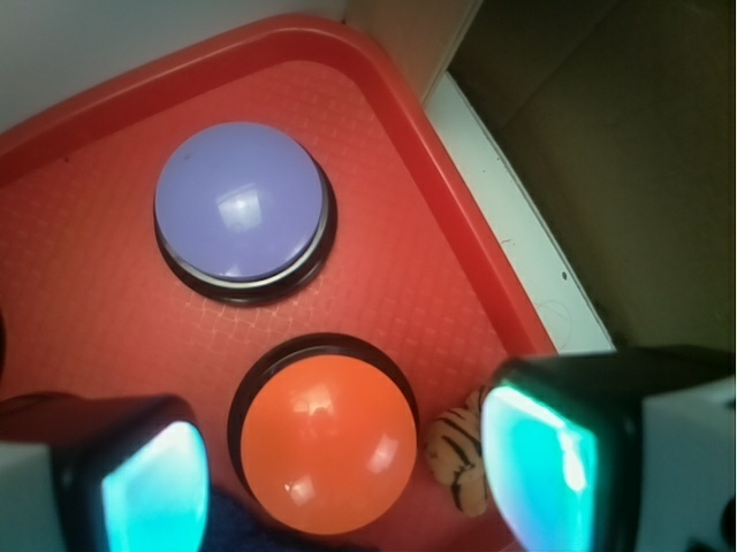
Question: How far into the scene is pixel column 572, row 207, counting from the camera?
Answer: About 0.210 meters from the camera.

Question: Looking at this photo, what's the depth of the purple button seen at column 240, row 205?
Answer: 0.155 meters, roughly.

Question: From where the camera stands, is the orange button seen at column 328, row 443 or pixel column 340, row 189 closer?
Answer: The orange button seen at column 328, row 443 is closest.

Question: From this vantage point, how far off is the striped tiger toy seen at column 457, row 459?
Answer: 0.163 meters.

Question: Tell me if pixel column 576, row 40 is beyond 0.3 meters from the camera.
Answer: No.

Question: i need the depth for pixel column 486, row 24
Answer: Pixel column 486, row 24 sits about 0.199 meters away.

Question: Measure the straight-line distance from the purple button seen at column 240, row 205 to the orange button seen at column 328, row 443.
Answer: Estimated: 0.101 meters.

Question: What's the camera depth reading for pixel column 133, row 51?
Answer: Looks like 0.172 meters.

